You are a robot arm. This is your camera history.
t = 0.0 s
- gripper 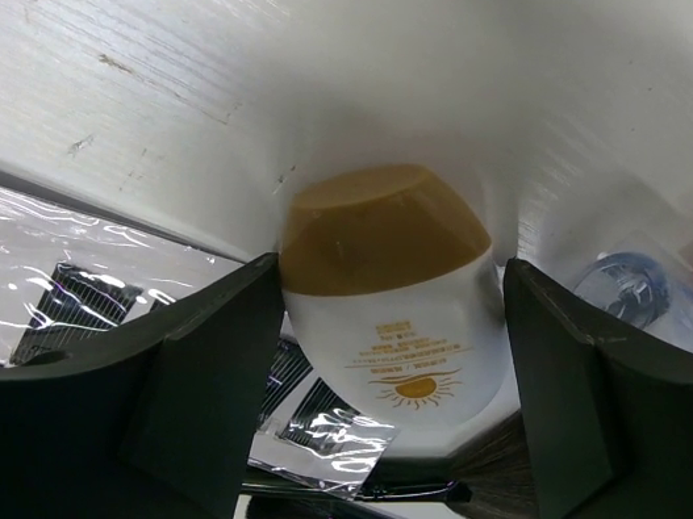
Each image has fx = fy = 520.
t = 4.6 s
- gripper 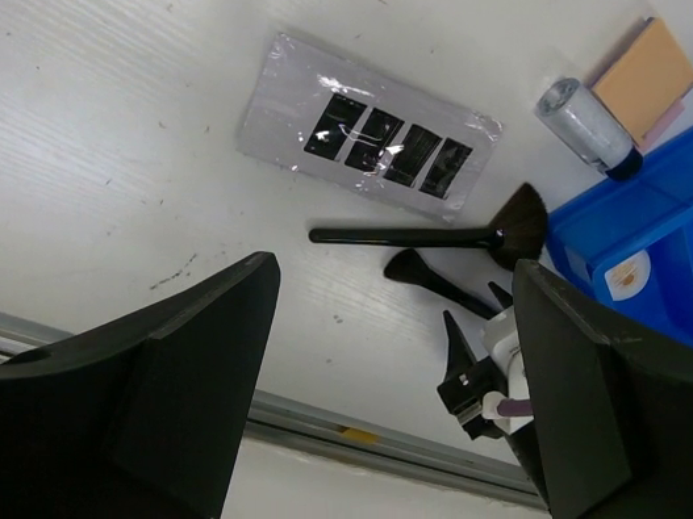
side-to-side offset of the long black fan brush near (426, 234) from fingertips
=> 15 mm to the right to line up with the long black fan brush near (426, 234).
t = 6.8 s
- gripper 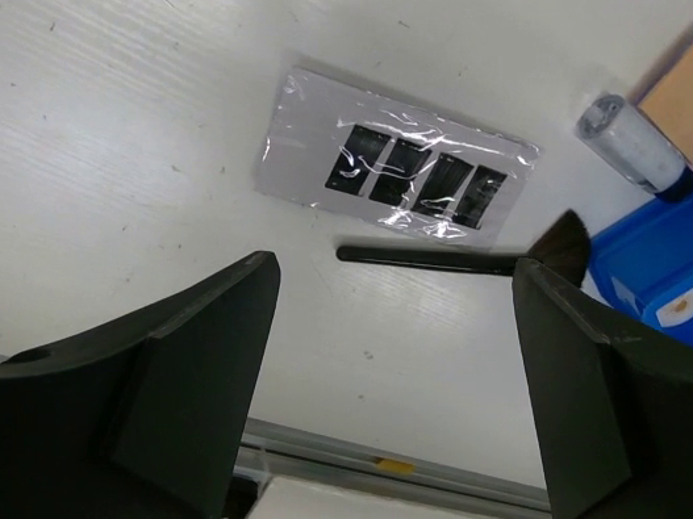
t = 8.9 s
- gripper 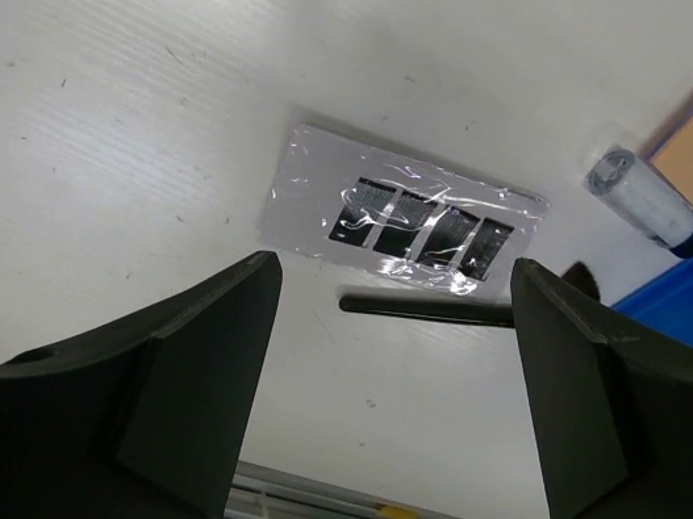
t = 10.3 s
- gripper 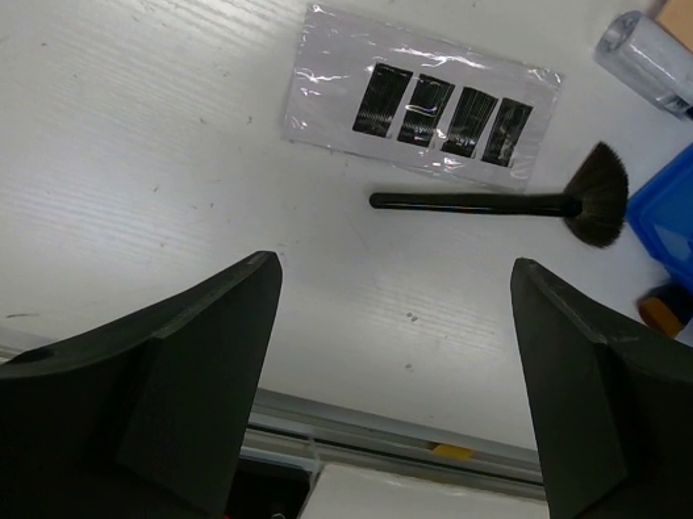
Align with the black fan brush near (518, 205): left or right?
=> I'd say right.
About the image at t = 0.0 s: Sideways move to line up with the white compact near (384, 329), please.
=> Roughly 1 mm to the left.
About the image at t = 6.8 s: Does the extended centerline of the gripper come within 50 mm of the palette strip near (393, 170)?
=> No
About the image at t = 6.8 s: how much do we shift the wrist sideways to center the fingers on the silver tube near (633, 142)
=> 143 mm to the right, more or less.
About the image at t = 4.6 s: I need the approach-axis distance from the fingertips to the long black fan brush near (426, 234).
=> Looks like 149 mm.
